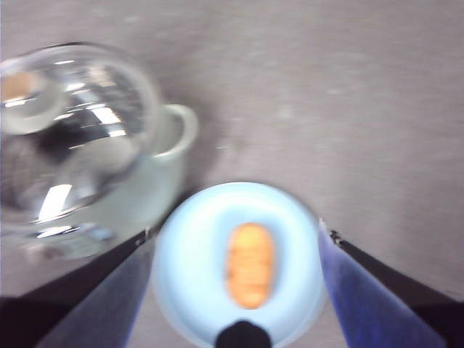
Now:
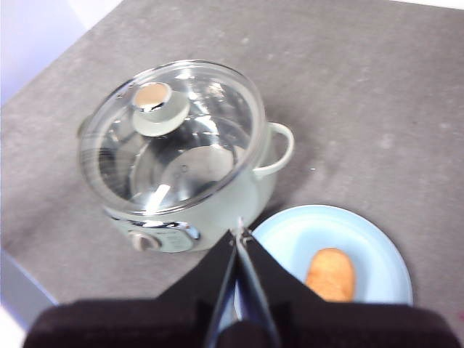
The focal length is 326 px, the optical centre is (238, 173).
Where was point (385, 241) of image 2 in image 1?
[296, 207]
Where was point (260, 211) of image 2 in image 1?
[172, 197]
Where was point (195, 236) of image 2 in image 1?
[103, 236]
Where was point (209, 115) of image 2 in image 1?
[99, 103]
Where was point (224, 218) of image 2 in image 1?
[134, 211]
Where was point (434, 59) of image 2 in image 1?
[319, 29]
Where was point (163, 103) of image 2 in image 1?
[31, 95]
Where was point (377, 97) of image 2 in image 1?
[273, 70]
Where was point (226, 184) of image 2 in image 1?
[126, 176]
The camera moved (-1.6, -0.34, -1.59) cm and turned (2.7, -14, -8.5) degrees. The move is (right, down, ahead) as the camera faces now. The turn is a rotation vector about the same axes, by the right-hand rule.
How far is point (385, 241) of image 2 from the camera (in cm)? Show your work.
Same point in image 1: (296, 207)
Lens distortion: small
Corrected for the turn = (296, 207) rotated by (-2.7, 14, 8.5) degrees = (377, 241)
Parallax in x = 377 - 385 = -8 px, too small to triangulate
Depth ≈ 39.4 cm
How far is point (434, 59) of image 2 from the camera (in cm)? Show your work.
Same point in image 1: (319, 29)
Lens distortion: small
Corrected for the turn = (319, 29) rotated by (-2.7, 14, 8.5) degrees = (430, 54)
Parallax in y = 54 - 59 = -5 px, too small to triangulate
Depth ≈ 55.4 cm
